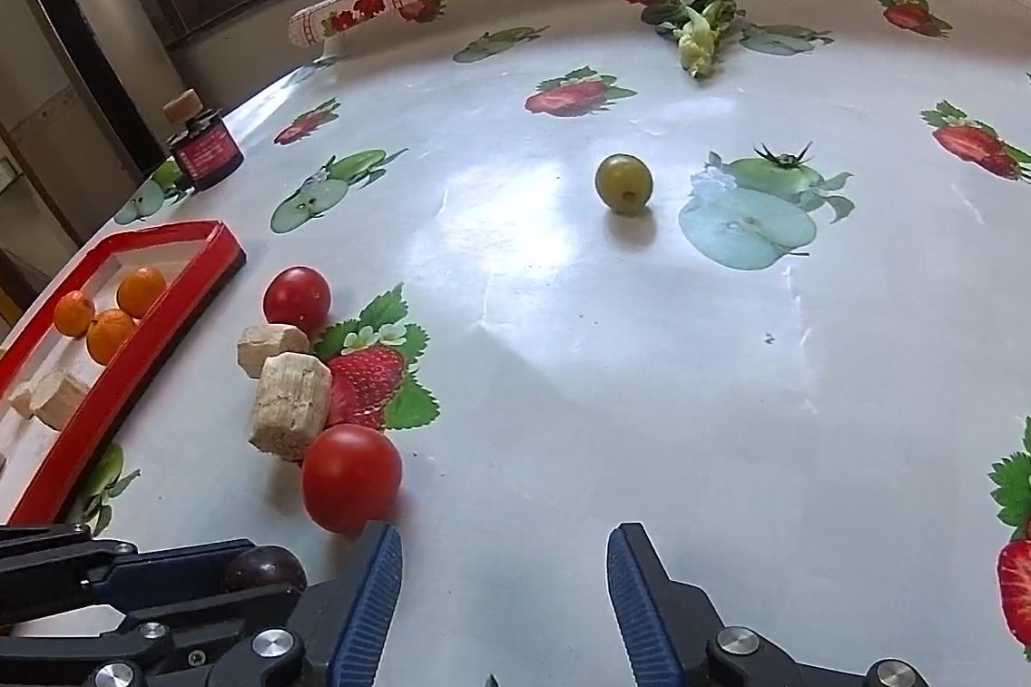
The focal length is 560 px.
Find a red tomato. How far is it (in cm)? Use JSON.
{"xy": [352, 465], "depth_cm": 16.0}
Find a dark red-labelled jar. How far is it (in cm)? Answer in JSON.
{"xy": [201, 145], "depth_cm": 41.4}
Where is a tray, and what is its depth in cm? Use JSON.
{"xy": [34, 497], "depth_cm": 20.0}
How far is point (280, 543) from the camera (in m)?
0.180
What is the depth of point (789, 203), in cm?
21.6
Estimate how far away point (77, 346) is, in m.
0.328
